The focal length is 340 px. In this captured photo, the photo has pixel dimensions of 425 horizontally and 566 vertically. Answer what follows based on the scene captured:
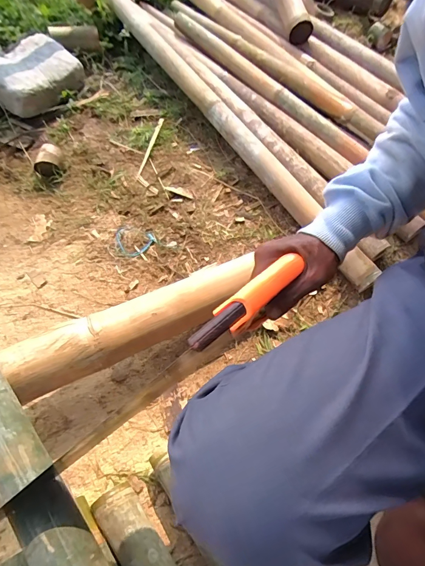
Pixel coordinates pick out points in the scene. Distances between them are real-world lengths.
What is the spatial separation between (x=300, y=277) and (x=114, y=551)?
0.44 metres

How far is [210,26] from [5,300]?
1027mm

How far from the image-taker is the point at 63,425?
55.7 cm

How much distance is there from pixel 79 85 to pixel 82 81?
0.075 ft

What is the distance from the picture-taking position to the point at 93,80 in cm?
106.5

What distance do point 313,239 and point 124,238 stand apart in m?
0.52

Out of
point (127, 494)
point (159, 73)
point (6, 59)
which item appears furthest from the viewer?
point (159, 73)

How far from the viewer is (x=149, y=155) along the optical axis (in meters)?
0.93

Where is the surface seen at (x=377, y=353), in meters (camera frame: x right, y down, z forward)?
(0.117, 0.051, 0.246)

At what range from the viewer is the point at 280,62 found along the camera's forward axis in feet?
3.41

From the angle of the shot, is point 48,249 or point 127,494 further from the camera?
point 48,249

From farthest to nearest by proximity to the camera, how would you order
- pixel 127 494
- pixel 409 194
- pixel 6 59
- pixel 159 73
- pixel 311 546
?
1. pixel 159 73
2. pixel 6 59
3. pixel 127 494
4. pixel 409 194
5. pixel 311 546

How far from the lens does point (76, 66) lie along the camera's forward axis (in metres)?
1.00

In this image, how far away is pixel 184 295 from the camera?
590 mm

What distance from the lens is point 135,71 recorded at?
107.6cm

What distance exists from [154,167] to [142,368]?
54.2 cm

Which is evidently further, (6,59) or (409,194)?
(6,59)

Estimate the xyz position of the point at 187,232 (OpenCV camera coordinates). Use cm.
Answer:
(-5.8, -11.6, 80.2)

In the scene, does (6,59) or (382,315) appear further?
(6,59)

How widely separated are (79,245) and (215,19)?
3.002 feet

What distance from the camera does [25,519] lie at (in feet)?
1.09

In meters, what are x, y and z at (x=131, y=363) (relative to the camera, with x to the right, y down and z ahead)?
(-0.150, 0.150, 0.625)

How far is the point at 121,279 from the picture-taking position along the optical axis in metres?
0.73
